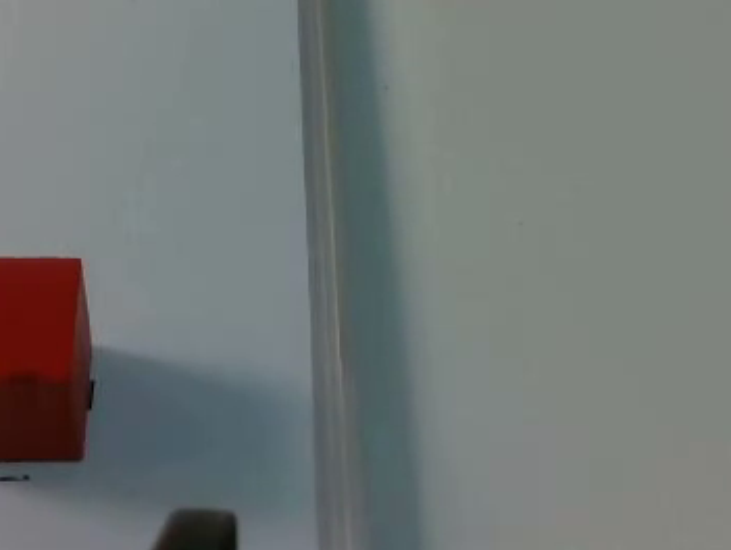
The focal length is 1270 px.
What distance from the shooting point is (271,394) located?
0.44 meters

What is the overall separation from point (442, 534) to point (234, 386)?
88mm

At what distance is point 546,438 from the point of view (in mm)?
445

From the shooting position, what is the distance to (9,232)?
1.577ft

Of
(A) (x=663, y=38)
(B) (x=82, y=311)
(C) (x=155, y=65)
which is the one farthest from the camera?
(A) (x=663, y=38)

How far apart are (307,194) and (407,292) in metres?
0.06

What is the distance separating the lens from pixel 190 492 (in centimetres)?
41.5

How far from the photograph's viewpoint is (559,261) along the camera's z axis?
1.639 feet

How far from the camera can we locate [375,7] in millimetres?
596

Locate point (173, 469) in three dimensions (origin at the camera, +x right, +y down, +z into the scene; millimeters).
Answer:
(-64, 65, 419)

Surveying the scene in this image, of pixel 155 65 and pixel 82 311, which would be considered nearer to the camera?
pixel 82 311

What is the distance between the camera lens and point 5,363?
1.251 feet

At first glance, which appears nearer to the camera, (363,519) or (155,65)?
(363,519)

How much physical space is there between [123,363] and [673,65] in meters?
0.29

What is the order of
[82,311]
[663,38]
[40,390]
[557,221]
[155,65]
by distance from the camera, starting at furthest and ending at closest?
[663,38]
[155,65]
[557,221]
[82,311]
[40,390]

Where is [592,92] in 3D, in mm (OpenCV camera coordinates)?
(100, -80, 566)

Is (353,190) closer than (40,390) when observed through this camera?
No

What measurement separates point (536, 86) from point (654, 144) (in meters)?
0.06

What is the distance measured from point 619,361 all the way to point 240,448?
0.470ft

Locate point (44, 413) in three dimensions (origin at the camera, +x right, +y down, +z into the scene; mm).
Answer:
(-101, 44, 394)

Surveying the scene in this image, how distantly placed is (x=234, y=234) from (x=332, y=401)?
8.5 centimetres

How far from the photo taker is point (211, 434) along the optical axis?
429mm

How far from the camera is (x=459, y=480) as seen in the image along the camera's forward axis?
432 millimetres
